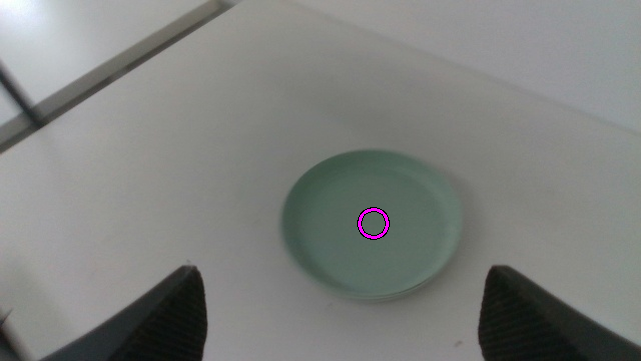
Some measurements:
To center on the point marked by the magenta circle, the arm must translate right.
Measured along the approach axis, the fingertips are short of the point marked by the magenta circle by 13.5 inches.
